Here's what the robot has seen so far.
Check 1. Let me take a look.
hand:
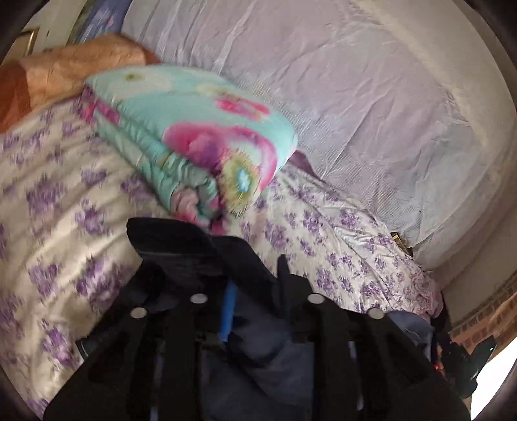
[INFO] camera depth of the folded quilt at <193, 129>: 25.2 centimetres
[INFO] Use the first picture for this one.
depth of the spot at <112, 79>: 24.2 centimetres
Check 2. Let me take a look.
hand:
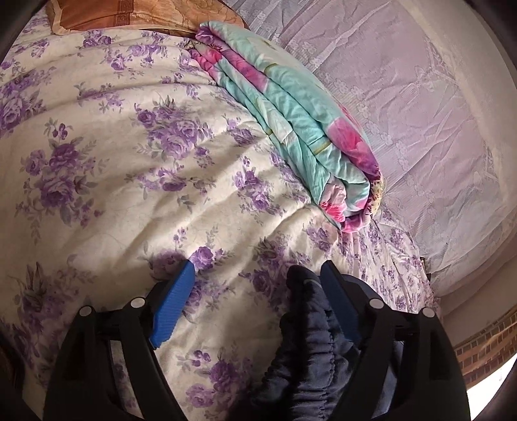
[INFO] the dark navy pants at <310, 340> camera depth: 10.6 centimetres
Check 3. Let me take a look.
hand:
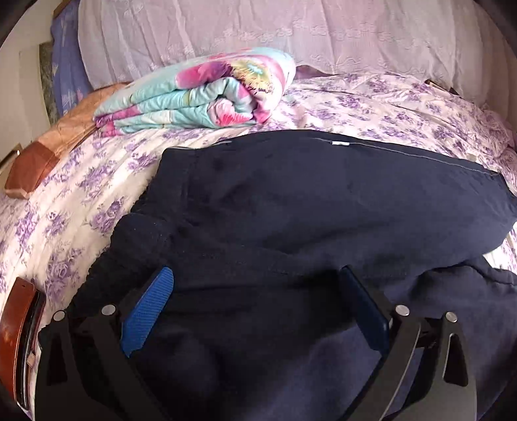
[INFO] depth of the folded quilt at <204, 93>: 28.2 centimetres
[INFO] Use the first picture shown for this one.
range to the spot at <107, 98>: 23.4 centimetres
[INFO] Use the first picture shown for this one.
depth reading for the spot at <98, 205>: 20.5 centimetres
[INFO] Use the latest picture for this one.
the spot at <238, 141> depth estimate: 22.4 centimetres
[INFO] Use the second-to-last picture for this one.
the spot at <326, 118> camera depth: 24.1 centimetres
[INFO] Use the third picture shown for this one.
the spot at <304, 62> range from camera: 53.4 centimetres
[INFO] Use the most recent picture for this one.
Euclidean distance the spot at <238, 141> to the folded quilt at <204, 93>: 13.9 centimetres
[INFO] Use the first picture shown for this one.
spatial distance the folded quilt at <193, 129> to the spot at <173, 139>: 3.2 centimetres
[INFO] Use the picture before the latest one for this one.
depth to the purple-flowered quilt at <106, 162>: 9.0 centimetres
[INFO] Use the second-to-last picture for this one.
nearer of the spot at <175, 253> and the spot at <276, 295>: the spot at <175, 253>
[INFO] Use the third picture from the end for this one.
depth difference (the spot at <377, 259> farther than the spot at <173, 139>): 29.1 centimetres
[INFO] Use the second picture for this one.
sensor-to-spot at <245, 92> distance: 25.2 centimetres
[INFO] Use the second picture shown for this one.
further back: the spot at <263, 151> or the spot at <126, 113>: the spot at <263, 151>
